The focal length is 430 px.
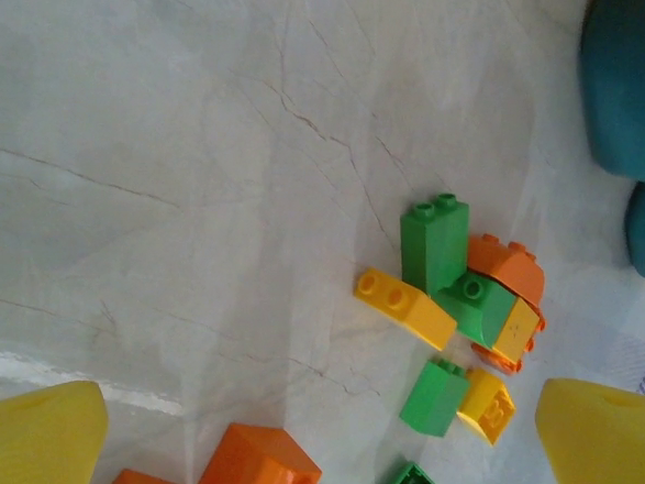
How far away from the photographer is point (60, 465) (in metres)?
0.078

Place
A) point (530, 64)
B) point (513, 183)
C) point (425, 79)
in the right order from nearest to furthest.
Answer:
point (425, 79)
point (530, 64)
point (513, 183)

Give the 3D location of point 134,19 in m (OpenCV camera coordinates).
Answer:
(-0.050, -0.059, 0.112)

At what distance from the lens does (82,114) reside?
11.1 centimetres

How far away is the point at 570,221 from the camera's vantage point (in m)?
0.326

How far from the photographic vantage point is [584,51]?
0.835 feet

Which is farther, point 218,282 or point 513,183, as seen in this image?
point 513,183

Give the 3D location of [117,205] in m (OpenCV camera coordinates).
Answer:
(-0.059, -0.011, 0.122)

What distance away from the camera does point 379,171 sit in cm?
18.4

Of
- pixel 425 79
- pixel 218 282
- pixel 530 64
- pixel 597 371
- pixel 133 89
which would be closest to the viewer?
pixel 133 89

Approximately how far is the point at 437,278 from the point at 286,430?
0.326ft

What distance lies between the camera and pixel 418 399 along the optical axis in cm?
24.9

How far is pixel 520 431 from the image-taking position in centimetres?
39.2

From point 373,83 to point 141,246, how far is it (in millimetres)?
105

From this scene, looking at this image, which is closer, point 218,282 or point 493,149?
point 218,282

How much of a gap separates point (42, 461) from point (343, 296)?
0.134 m

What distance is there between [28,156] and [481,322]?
0.198 meters

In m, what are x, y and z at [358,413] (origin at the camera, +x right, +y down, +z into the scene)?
(0.019, 0.089, 0.226)

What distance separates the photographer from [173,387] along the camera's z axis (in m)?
0.152

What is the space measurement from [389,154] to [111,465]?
0.157 metres

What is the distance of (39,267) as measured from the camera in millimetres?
115

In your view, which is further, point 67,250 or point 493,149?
point 493,149

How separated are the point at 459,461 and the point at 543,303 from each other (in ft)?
0.449
